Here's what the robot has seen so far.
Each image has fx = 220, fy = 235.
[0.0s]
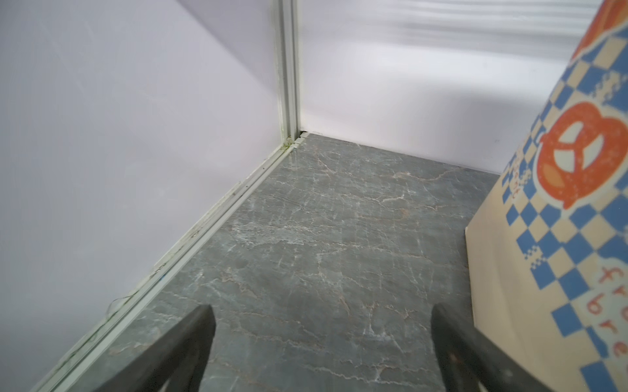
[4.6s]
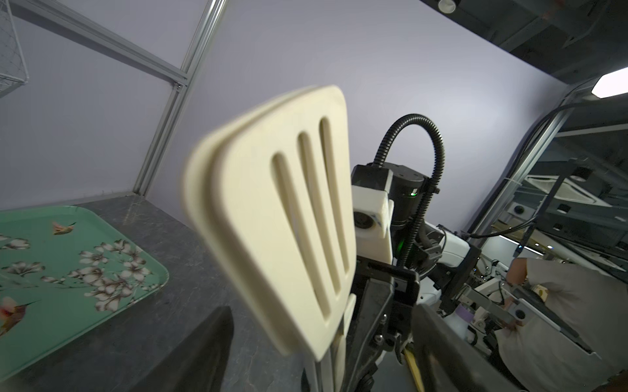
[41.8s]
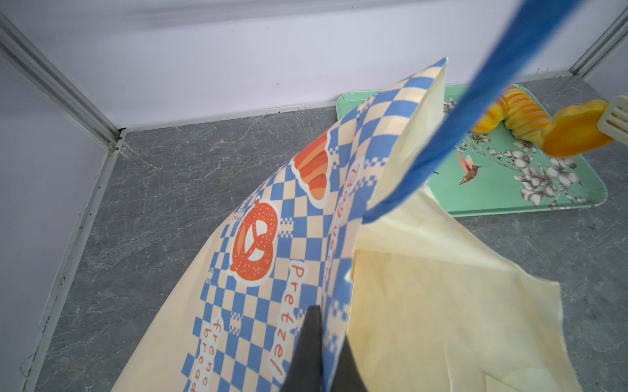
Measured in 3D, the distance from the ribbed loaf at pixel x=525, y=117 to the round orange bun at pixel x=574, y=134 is 9.3 centimeters.
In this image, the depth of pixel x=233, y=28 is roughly 39.5 centimeters.
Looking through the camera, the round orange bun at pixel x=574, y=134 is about 35.8 centimeters away.
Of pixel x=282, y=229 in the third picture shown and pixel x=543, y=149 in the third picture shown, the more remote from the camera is pixel x=543, y=149 in the third picture shown.
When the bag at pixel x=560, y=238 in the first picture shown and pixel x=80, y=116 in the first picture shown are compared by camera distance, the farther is pixel x=80, y=116 in the first picture shown.
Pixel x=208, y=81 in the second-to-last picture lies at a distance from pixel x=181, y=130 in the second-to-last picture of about 17.9 centimeters.
